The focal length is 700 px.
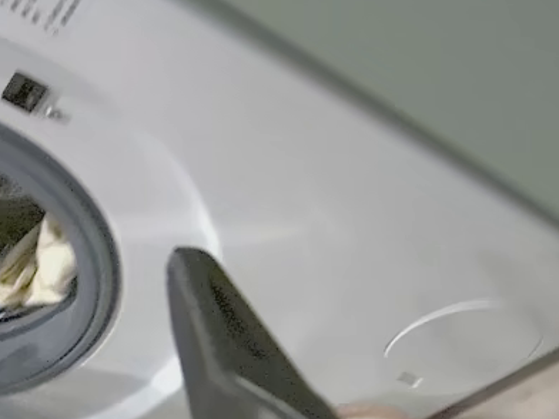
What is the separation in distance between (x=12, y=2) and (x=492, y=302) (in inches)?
15.99

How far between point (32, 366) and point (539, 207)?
1.319 feet

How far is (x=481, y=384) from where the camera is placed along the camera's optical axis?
653mm

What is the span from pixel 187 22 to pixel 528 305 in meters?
0.348

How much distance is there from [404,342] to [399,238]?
115 mm

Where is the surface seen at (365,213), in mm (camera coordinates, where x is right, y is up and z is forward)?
(51, -2, 494)

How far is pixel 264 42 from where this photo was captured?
39.3 cm

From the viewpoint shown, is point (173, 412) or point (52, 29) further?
point (173, 412)

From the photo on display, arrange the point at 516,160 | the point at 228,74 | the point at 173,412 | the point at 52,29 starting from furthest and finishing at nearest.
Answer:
the point at 173,412 > the point at 516,160 > the point at 228,74 > the point at 52,29

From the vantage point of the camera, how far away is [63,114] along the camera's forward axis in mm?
414

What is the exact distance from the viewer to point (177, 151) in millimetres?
428

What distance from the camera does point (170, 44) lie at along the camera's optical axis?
1.245ft

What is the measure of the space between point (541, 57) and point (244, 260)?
20.8 centimetres

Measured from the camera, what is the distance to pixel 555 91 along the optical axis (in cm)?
45.6

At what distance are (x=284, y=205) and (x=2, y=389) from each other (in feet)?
1.037

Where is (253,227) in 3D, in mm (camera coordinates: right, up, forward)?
(-18, -12, 484)

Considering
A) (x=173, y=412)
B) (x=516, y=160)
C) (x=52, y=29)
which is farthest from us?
(x=173, y=412)

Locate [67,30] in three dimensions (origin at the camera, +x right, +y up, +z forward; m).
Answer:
(-0.109, 0.096, 0.358)

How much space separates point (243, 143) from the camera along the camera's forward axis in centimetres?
43.4

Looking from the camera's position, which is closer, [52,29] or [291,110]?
[52,29]

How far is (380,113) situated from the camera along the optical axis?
0.441 m

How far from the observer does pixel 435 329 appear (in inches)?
23.28
